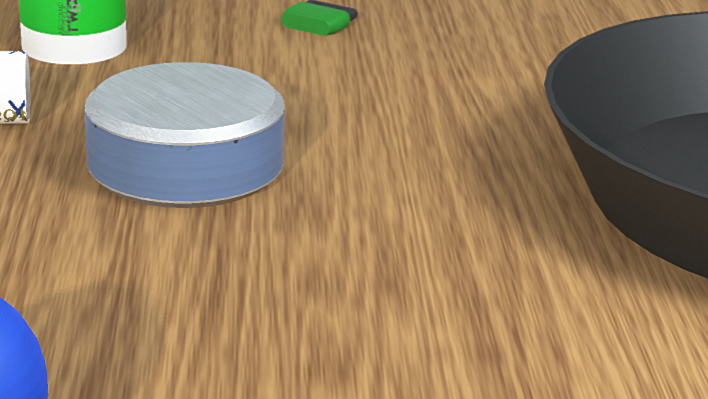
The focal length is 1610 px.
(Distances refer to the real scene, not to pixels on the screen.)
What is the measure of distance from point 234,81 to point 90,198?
0.083 metres

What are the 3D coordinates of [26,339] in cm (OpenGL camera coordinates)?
(-9.6, -4.1, -46.9)

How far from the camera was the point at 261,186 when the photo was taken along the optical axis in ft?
2.225

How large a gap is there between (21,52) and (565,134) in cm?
25.1

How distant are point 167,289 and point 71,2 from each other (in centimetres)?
24.3

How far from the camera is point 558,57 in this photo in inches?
28.18

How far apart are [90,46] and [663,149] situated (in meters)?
0.289

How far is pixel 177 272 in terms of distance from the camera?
2.025ft

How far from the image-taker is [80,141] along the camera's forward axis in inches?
28.55

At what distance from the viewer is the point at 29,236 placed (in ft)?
2.098

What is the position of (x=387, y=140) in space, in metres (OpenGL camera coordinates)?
(0.016, 0.027, -0.739)

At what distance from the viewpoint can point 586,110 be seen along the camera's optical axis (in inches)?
28.39

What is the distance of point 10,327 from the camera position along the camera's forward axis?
0.465m

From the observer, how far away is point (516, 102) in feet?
2.581

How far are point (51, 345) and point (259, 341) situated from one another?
73 mm

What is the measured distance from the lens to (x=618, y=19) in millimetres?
904

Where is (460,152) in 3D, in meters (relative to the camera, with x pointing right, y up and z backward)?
(0.048, 0.021, -0.730)
